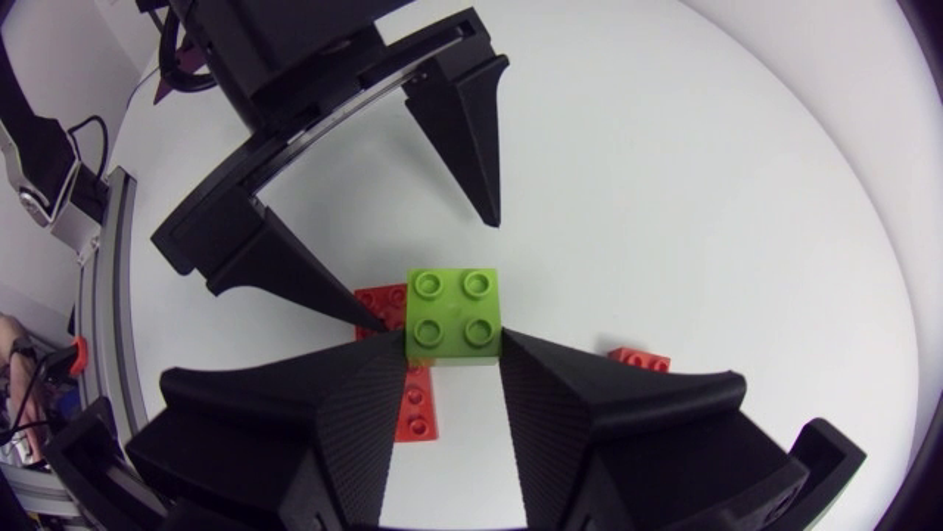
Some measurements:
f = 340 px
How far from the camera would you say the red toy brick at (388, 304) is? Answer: 158 mm
